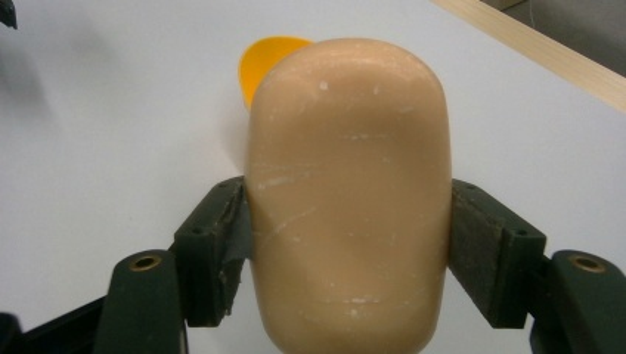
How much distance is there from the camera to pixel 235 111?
0.263 meters

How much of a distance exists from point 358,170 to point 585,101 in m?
0.309

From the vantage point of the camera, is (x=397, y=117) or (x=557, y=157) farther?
(x=557, y=157)

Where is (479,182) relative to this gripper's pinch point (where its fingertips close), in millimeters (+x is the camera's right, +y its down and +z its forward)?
(110, -3, 116)

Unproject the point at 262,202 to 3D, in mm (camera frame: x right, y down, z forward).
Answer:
(-12, 6, 79)

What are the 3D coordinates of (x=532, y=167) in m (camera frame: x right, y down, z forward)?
(0.163, -0.007, 0.236)

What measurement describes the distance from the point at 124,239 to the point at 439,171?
7.81 inches

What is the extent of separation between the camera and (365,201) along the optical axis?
0.075m

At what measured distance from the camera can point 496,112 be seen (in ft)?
0.874

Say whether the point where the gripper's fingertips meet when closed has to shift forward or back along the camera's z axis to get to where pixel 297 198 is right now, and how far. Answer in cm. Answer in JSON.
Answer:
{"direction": "back", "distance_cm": 3.7}

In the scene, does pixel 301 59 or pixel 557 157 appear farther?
pixel 557 157

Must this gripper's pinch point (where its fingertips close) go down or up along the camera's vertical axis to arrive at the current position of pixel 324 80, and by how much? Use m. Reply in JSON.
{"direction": "up", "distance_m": 0.028}

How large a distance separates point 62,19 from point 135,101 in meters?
0.162

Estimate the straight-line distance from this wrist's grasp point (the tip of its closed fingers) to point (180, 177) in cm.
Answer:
15.4

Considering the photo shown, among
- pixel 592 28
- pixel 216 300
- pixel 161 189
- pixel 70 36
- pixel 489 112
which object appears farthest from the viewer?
pixel 592 28

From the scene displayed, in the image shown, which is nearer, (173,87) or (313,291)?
(313,291)

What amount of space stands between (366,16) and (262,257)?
0.329 meters

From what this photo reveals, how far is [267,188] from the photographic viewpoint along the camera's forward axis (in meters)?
0.078

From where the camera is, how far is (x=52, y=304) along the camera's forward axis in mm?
180

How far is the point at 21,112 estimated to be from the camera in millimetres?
261

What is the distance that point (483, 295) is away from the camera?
73 mm

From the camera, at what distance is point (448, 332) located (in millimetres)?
175

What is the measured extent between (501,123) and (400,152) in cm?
23.2

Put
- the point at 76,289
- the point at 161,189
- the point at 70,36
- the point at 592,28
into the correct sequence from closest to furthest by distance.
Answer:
the point at 76,289 < the point at 161,189 < the point at 70,36 < the point at 592,28

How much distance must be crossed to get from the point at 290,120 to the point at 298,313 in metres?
0.046

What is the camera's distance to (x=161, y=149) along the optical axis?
24.1 centimetres

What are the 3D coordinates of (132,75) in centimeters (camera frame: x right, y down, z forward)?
(-16.2, -9.1, 28.6)
